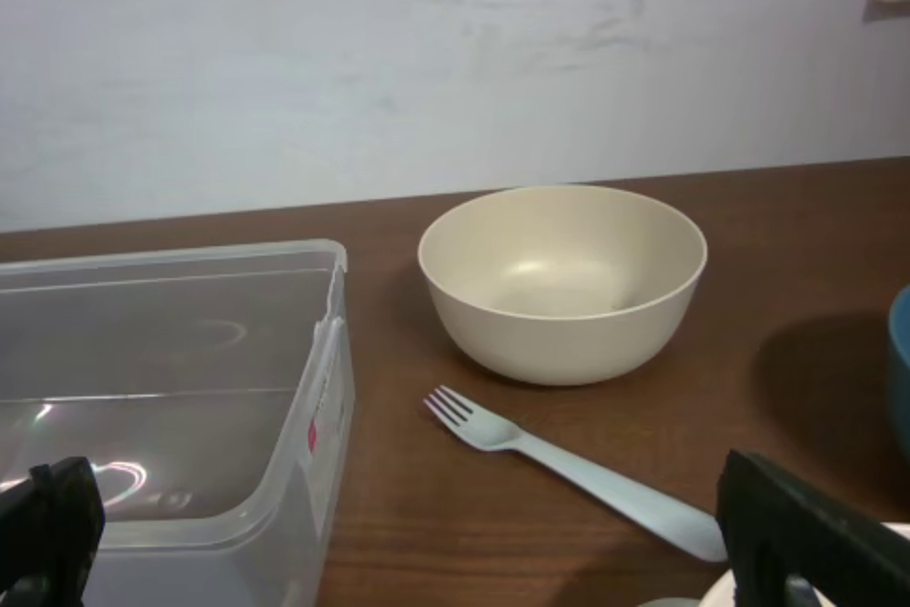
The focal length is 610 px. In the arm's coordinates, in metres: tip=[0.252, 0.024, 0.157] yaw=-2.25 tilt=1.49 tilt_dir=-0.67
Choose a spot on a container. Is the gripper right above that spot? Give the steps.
Container: pixel (155, 363)
Where the gripper would land: below the image
Error right in the image ≈ -0.170 m
Error up in the image ≈ 0.238 m
Image right, in the arm's axes = (cos(yaw), sin(yaw)) = (cos(-2.25), sin(-2.25)) = (-0.628, -0.778)
Image up, in the arm's axes = (-sin(yaw), cos(yaw)) = (0.778, -0.628)
Move = error right × image right + error up × image up = -0.170 × (-0.628, -0.778) + 0.238 × (0.778, -0.628) = (0.292, -0.017) m
New position = tip + move = (0.252, 0.024) + (0.292, -0.017) = (0.544, 0.007) m
Distance to move = √(0.292² + (-0.017)²) = 0.292 m
Lined up (within 0.02 m)? 0.292 ≥ 0.02, so no
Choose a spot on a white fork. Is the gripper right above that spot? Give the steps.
White fork: pixel (681, 523)
Where the gripper would land: below the image
Error right in the image ≈ 0.105 m
Error up in the image ≈ 0.109 m
Image right, in the arm's axes = (cos(yaw), sin(yaw)) = (cos(-2.25), sin(-2.25)) = (-0.628, -0.778)
Image up, in the arm's axes = (-sin(yaw), cos(yaw)) = (0.778, -0.628)
Move = error right × image right + error up × image up = 0.105 × (-0.628, -0.778) + 0.109 × (0.778, -0.628) = (0.019, -0.150) m
New position = tip + move = (0.252, 0.024) + (0.019, -0.150) = (0.271, -0.126) m
Distance to move = √(0.019² + (-0.150)²) = 0.151 m
Lined up (within 0.02 m)? 0.151 ≥ 0.02, so no
